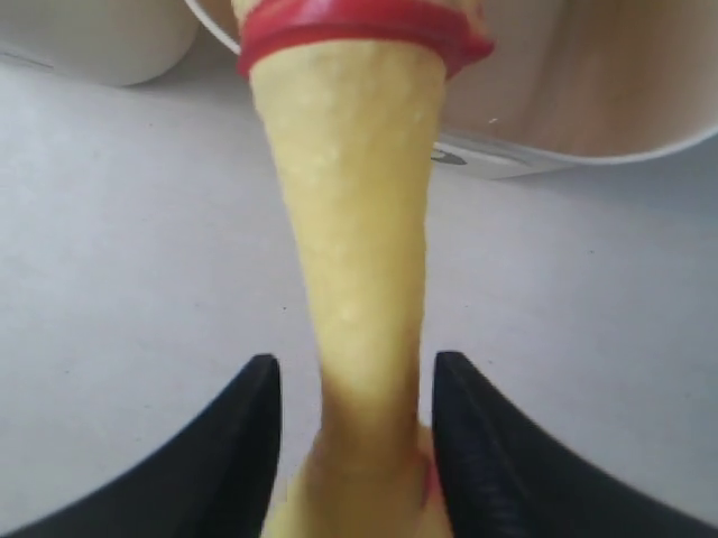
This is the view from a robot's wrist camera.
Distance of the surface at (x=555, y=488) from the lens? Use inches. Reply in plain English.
The estimated depth of the surface at (x=555, y=488) from the camera is 2.7 in.

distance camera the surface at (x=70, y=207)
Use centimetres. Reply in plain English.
The distance from the camera to the surface at (x=70, y=207) is 30.2 cm.

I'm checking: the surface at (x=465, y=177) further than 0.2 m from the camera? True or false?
true

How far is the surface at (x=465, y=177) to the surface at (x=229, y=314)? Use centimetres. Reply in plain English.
As the crow flies, the surface at (x=465, y=177) to the surface at (x=229, y=314) is 14.7 cm.

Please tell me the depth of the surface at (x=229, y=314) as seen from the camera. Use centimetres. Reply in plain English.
Measured from the camera, the surface at (x=229, y=314) is 30.1 cm away.

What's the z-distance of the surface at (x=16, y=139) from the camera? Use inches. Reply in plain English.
The surface at (x=16, y=139) has a depth from the camera of 11.9 in.

